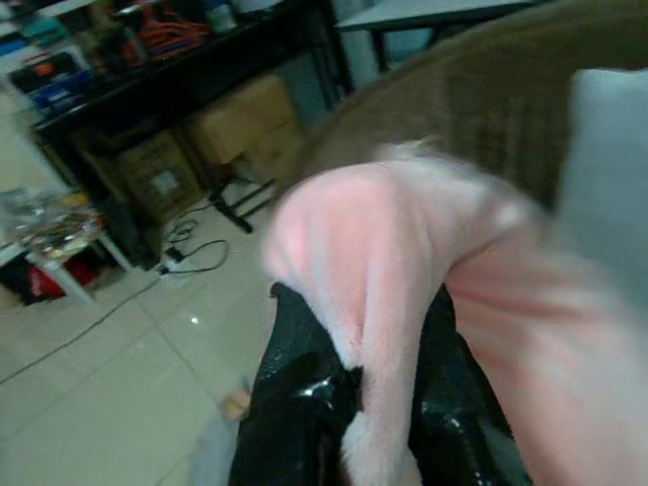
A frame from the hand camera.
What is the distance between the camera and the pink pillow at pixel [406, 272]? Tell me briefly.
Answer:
Roughly 6.1 centimetres from the viewpoint.
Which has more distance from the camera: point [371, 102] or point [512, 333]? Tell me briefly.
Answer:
The more distant is point [371, 102].
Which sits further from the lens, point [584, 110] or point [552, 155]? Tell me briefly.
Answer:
I think point [552, 155].
